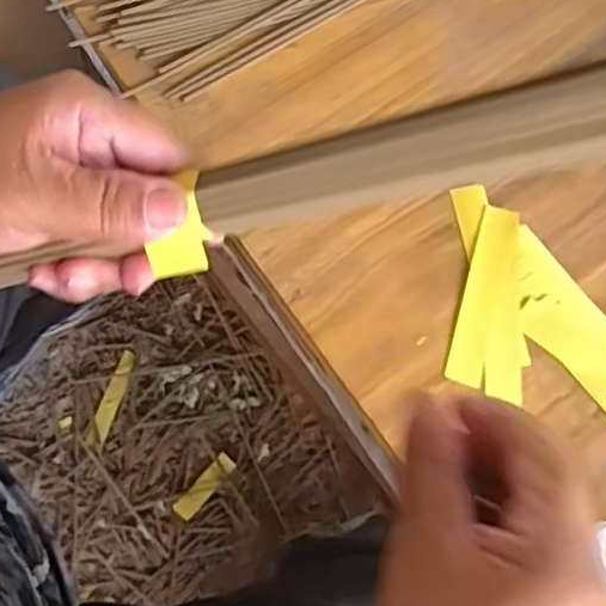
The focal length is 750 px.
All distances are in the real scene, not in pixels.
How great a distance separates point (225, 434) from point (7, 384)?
0.792ft

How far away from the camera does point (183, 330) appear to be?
0.872 metres

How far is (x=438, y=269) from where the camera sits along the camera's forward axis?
0.475 m

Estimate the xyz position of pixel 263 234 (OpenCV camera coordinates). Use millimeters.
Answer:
(-25, -42, 463)

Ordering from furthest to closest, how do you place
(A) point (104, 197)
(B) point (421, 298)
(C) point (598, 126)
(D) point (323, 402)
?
(D) point (323, 402) → (B) point (421, 298) → (A) point (104, 197) → (C) point (598, 126)

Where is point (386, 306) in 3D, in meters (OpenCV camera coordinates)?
(0.048, 0.000, 0.462)

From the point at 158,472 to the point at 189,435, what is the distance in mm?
50

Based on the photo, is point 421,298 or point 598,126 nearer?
point 598,126

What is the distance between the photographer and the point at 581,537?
241 mm

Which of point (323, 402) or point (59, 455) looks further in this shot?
point (59, 455)

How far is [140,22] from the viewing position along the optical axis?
48.3 cm

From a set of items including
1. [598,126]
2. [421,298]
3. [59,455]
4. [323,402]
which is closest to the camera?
[598,126]

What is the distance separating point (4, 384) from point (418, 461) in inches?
25.07

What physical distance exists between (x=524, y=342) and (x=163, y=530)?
0.485 m

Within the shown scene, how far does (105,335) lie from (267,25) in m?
0.469

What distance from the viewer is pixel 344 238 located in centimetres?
47.1

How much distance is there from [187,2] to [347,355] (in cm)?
25.9

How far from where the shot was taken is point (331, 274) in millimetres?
463

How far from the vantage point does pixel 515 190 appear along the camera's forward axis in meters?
0.501

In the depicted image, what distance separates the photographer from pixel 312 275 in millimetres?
461

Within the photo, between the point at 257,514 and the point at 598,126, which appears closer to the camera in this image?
the point at 598,126

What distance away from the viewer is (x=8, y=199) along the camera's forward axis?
217 mm

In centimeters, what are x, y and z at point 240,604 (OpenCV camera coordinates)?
(-3.8, 16.8, 46.0)
